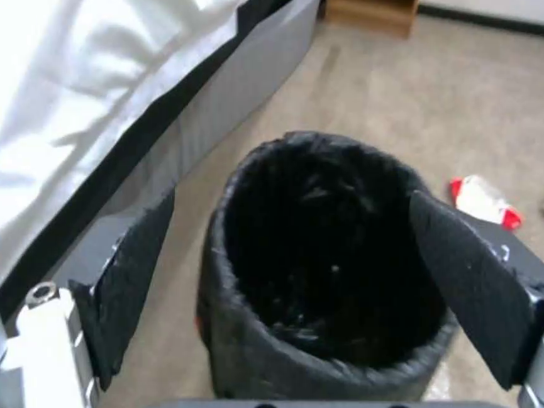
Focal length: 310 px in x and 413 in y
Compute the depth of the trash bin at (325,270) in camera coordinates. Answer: 490 mm.
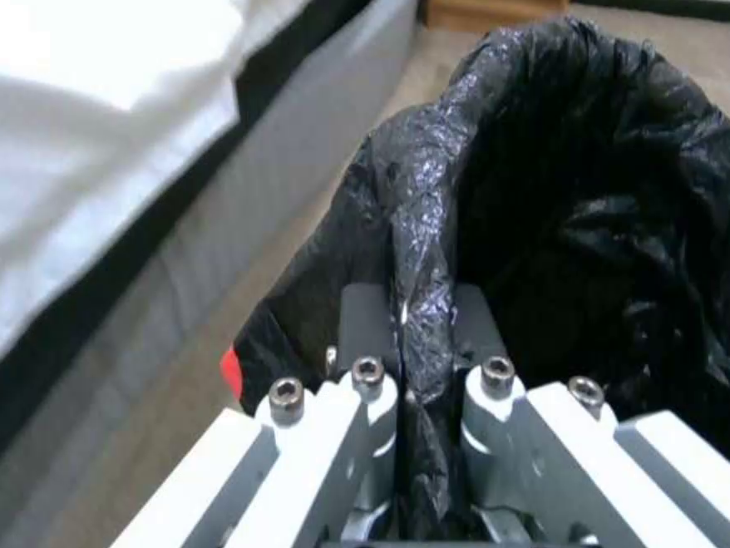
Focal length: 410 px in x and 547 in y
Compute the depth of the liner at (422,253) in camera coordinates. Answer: 103 mm.
